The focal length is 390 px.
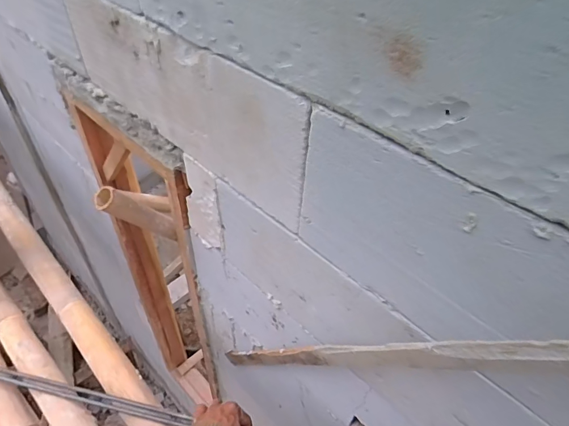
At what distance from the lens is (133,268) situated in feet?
4.423

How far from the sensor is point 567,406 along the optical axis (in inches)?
13.39

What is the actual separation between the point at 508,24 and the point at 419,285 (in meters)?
0.250

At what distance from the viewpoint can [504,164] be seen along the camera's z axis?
10.72 inches

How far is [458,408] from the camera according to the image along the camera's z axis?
44.9 cm

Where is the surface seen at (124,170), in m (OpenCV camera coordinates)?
(-0.463, -0.124, 1.119)

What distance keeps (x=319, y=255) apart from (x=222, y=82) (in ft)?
0.814

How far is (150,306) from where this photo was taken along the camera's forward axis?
5.039 feet

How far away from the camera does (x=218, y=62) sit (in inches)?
18.09

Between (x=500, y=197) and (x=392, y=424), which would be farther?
(x=392, y=424)

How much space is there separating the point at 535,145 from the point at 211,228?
553mm

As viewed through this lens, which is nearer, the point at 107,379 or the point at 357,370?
the point at 357,370

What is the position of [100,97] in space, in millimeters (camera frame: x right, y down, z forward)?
(-376, -237, 789)

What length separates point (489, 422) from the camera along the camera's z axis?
1.382 feet

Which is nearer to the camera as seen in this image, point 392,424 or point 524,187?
point 524,187

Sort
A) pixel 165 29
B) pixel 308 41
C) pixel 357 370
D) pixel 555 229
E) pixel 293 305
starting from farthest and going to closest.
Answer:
pixel 293 305
pixel 357 370
pixel 165 29
pixel 308 41
pixel 555 229

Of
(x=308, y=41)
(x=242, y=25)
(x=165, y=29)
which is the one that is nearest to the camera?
(x=308, y=41)

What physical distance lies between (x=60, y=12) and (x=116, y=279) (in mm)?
1659

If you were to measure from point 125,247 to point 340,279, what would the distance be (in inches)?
38.91

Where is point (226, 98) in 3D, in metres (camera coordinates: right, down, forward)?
(-0.072, -0.143, 0.483)

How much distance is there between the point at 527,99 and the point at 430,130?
72mm

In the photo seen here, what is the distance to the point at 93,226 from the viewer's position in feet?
5.877

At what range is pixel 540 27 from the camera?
222 millimetres
